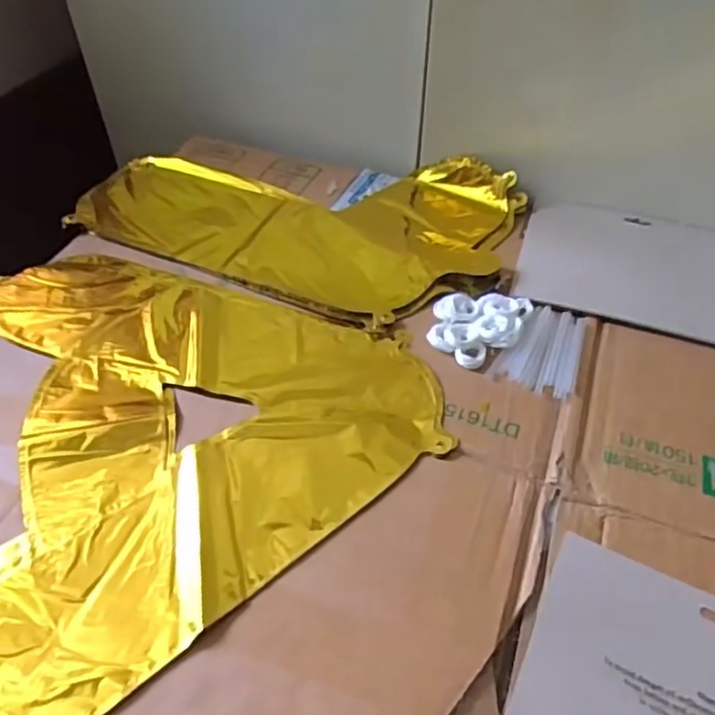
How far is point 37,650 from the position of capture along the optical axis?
0.349 meters

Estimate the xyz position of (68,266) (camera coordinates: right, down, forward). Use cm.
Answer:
(-26.4, -8.3, 57.5)

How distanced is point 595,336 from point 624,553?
0.191 m

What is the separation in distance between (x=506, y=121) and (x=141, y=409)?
520 mm

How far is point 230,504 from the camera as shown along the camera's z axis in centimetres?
40.4

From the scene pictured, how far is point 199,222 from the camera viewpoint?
2.031 ft

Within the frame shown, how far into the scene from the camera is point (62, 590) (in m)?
0.372

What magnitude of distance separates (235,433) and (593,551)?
24.6cm

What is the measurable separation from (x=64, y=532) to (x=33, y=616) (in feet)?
0.170

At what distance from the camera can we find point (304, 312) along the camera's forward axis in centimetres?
53.3

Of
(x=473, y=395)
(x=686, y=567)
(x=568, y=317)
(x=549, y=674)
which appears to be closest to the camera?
(x=549, y=674)

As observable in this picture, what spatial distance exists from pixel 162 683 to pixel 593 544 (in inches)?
10.39

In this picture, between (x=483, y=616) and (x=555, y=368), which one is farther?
(x=555, y=368)

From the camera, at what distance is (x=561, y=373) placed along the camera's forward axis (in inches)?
19.17

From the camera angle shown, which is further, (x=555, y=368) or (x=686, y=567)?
(x=555, y=368)

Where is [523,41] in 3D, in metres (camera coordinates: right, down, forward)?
(0.180, -0.342, 0.683)

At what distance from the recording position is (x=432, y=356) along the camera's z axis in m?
0.500

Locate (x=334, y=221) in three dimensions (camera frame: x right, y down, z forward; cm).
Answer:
(-2.3, -13.2, 61.2)

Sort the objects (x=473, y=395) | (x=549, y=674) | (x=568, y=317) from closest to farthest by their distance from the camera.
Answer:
(x=549, y=674)
(x=473, y=395)
(x=568, y=317)

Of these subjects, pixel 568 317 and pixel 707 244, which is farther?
pixel 707 244

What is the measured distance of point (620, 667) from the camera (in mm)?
343

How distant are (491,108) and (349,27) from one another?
435 millimetres

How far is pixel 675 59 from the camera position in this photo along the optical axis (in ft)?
2.073
